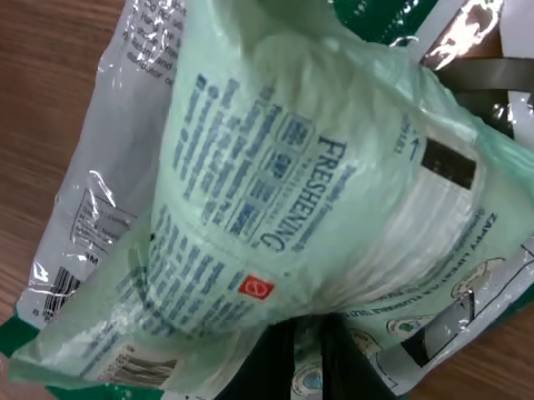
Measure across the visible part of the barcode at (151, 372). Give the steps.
Real size ~ 1.1 cm
Endpoints: (119, 369), (170, 374)
Size in the image = sqrt((170 - 119)**2 + (374 - 369)**2) = 51 px
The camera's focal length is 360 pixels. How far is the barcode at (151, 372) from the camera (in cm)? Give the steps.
Distance = focal length * real size / size in the image = 360 * 1.1 / 51 = 7.8 cm
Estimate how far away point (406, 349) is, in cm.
10.1
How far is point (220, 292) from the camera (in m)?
0.07
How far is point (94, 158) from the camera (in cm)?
11.1
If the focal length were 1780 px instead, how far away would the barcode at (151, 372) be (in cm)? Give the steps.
Distance = focal length * real size / size in the image = 1780 * 1.1 / 51 = 38.4 cm
